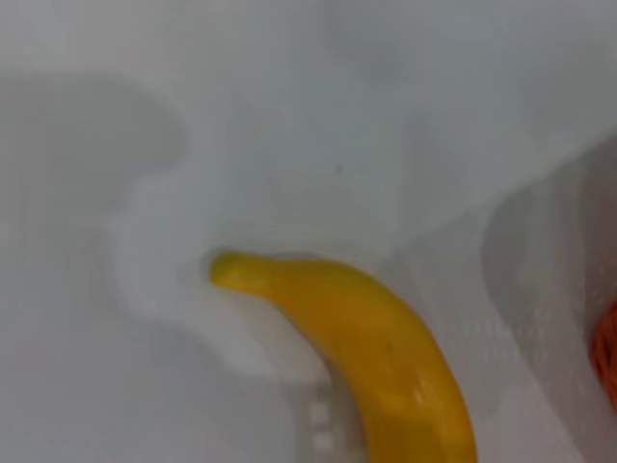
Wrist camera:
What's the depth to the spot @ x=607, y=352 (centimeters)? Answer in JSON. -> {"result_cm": 26.8}
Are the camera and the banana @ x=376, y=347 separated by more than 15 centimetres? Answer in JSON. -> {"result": true}
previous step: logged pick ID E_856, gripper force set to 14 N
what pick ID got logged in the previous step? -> The logged pick ID was E_856.
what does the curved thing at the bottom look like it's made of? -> It looks like smooth, slightly shiny plastic, though the blur makes it hard to be sure.
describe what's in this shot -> A yellow banana, probably a toy, lies on a pale grey-white surface with soft shadows, and part of something orange-red shows at the right edge.
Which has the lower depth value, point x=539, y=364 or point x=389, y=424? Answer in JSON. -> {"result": "point x=389, y=424"}
